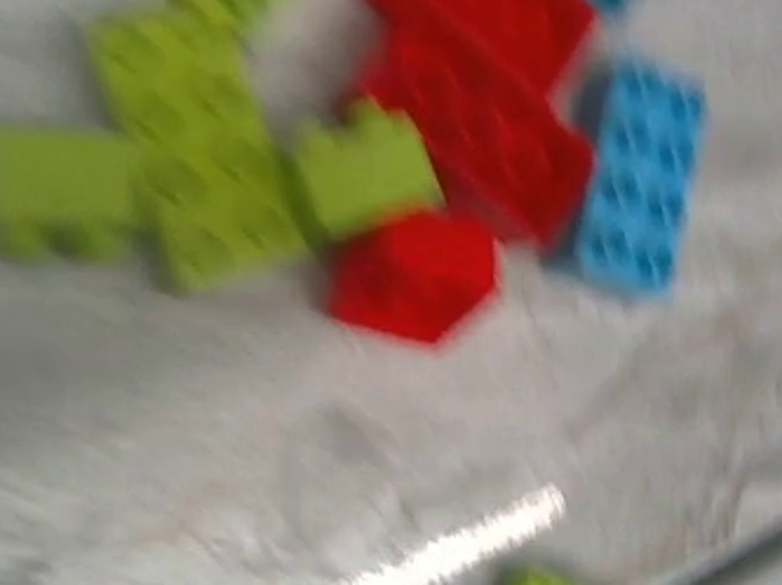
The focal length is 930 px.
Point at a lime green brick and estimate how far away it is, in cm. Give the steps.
Pixel: (62, 196)
Endpoints: (65, 128), (65, 254)
Size in pixels = 254 − 128 = 126 px
True size ≈ 2.8 cm
Distance = focal length × true size / size in pixels = 930 × 2.8 / 126 = 20.7 cm
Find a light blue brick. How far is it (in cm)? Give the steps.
Pixel: (625, 238)
Endpoints: (615, 288), (658, 67)
Size in pixels = √((658 − 615)² + (288 − 67)²) = 225 px
True size ≈ 6.6 cm
Distance = focal length × true size / size in pixels = 930 × 6.6 / 225 = 27.3 cm
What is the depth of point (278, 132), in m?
0.240
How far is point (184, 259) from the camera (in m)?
0.210
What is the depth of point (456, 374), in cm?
25.5
